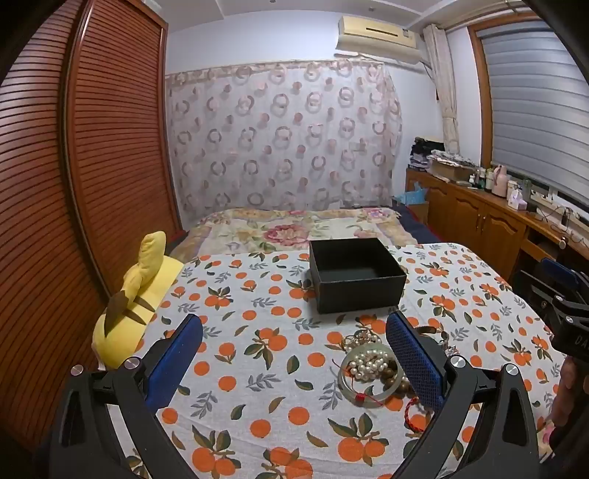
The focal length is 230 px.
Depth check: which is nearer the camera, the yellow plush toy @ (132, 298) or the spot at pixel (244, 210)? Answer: the yellow plush toy @ (132, 298)
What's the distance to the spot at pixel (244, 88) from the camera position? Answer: Maybe 168.7 cm.
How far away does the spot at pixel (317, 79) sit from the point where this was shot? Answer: It's roughly 168.7 cm from the lens.
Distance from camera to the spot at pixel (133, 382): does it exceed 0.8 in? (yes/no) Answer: Yes.
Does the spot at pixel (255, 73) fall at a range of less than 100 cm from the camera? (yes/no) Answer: No.
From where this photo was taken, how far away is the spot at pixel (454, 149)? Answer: Its depth is about 162.8 cm.
